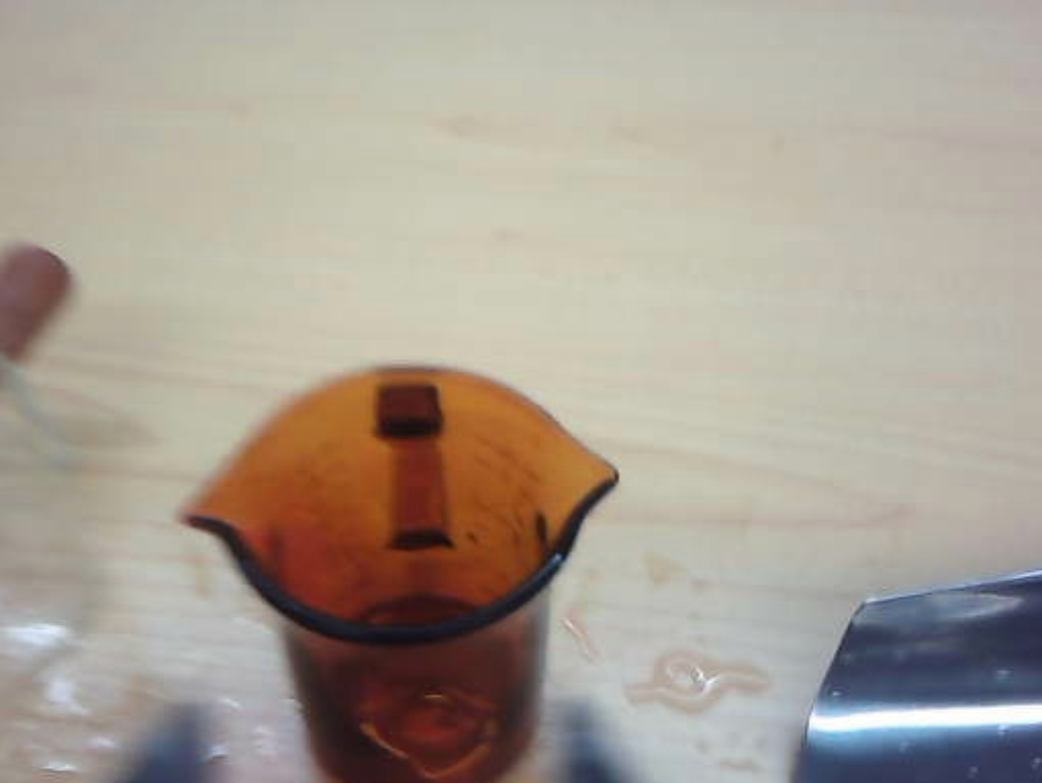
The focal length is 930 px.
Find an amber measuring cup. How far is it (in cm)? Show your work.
Pixel: (405, 510)
Endpoints: (337, 379), (531, 732)
Apparent size = √((531 - 337)² + (732 - 379)²) = 403 px
Real size ≈ 7.8 cm
Distance from the camera = focal length × real size / apparent size = 930 × 7.8 / 403 = 18.0 cm
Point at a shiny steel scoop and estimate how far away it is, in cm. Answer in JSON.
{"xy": [959, 728], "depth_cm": 16.3}
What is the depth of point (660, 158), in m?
0.362
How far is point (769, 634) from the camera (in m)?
0.201
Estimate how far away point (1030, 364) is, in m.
0.267
